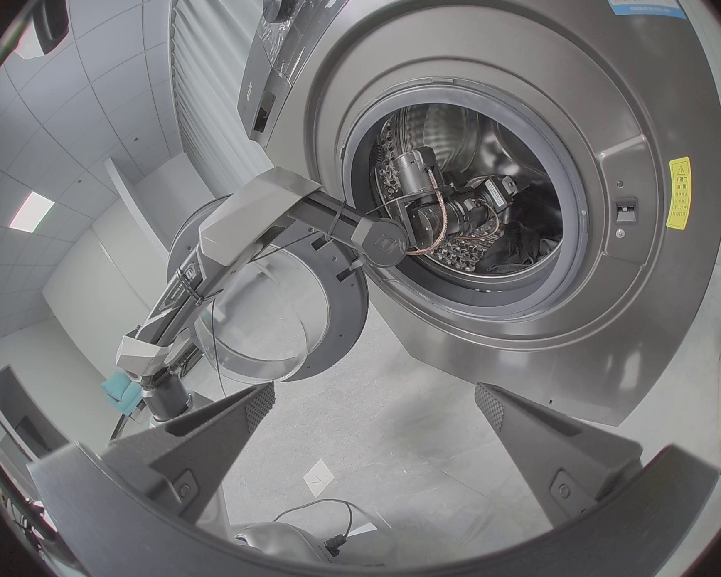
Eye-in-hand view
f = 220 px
Question: How far apart are the spot at <340, 247> and the spot at <490, 398> in real space, point to point (inches)? Round it.
Answer: 14 in.

Question: Report the depth value at the spot at <490, 398>. (in inches) Round it.
Answer: 3 in.

Question: how about the spot at <290, 149>, is it farther than 30 in from the camera
Answer: Nope.

Question: Please determine how far apart the spot at <290, 149> and the spot at <424, 387> are. (in inches) Round it.
Answer: 27 in.

Question: distance camera the spot at <340, 247>
(in inches) Round it.
Answer: 16 in.

Question: In this picture, how far from the camera is the spot at <245, 238> (inches)? Round it.
Answer: 9 in.

Question: Estimate the distance between the camera and the spot at <251, 397>. (in inches) Round it.
Answer: 3 in.

